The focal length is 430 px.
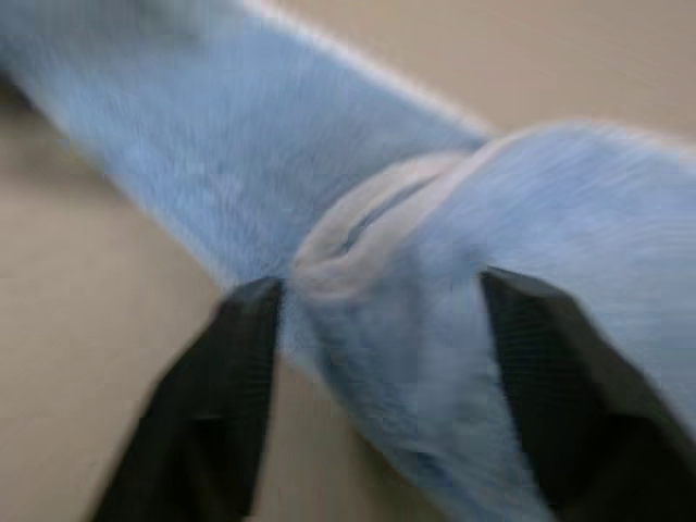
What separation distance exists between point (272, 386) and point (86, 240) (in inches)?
3.77

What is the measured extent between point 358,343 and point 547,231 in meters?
0.063

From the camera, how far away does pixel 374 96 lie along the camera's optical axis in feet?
0.582

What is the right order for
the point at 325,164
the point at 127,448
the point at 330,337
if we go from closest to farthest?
the point at 127,448 < the point at 330,337 < the point at 325,164

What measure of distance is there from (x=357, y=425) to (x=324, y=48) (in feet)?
0.535

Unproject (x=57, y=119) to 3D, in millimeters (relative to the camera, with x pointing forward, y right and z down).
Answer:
(169, -114, -57)

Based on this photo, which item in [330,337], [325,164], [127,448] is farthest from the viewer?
[325,164]

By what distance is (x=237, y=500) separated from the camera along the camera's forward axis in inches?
2.72

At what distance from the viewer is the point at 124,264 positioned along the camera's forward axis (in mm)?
137

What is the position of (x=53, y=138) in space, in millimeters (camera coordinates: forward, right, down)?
(165, -112, -48)

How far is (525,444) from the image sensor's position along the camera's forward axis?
0.258ft

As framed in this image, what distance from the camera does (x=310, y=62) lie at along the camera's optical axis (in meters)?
0.188

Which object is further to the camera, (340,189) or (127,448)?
(340,189)

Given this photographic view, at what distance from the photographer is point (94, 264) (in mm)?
137

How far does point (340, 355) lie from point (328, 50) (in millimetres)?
145

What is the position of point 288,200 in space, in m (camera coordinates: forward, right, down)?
(0.147, -0.018, -0.021)

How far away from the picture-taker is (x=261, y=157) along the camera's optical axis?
159mm

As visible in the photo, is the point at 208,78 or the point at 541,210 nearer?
the point at 541,210

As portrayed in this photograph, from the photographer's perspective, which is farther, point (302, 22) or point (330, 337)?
point (302, 22)

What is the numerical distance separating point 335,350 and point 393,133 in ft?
0.303

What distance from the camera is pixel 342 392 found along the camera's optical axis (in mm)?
109

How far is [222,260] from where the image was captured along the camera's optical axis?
0.447 ft
